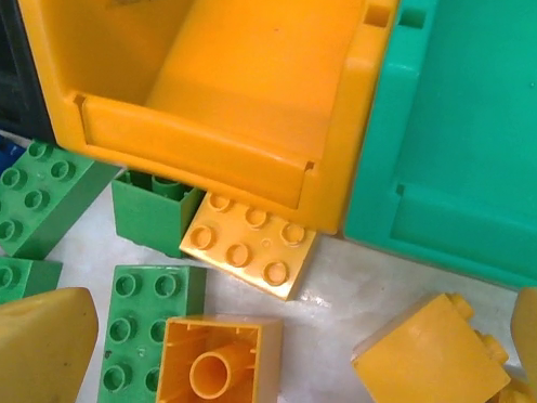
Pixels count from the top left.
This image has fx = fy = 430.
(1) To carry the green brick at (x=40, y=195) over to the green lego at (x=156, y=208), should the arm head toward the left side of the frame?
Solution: No
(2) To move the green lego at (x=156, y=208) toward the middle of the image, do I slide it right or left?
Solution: Right
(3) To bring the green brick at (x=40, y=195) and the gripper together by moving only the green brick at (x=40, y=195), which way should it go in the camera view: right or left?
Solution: Right
